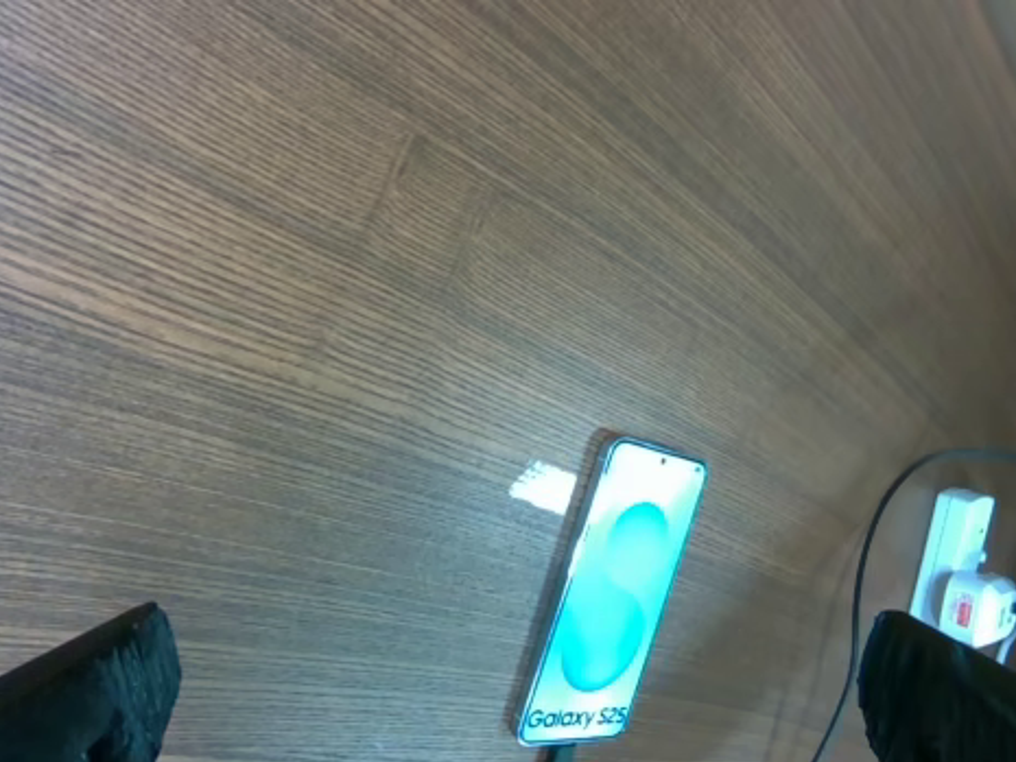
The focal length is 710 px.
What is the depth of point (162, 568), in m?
0.218
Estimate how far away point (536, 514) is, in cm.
30.4
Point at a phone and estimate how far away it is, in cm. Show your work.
Position in the image: (647, 479)
Edges: (564, 742), (658, 447)
Apparent size = sqrt((658 - 564)**2 + (742 - 447)**2) = 310 px
Actual size ~ 14.5 cm
Distance from the camera = focal length * actual size / apparent size = 710 * 14.5 / 310 = 33.2 cm
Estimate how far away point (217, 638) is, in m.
0.233
